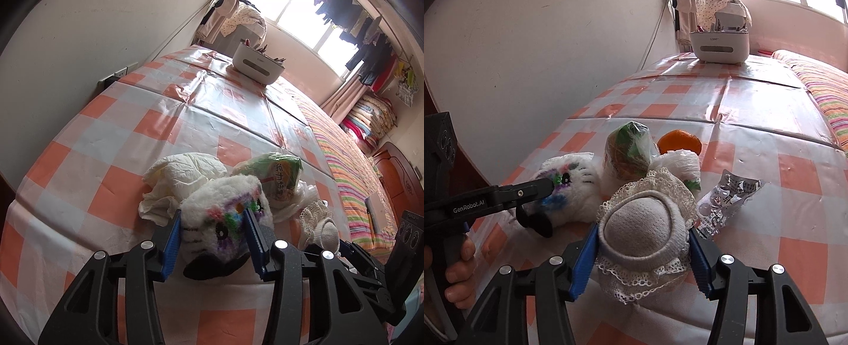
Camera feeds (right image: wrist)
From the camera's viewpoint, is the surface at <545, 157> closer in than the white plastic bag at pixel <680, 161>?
no
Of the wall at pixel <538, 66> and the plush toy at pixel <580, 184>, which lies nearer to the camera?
the plush toy
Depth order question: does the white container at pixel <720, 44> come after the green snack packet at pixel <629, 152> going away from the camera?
yes
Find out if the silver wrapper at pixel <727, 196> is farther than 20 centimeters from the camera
no
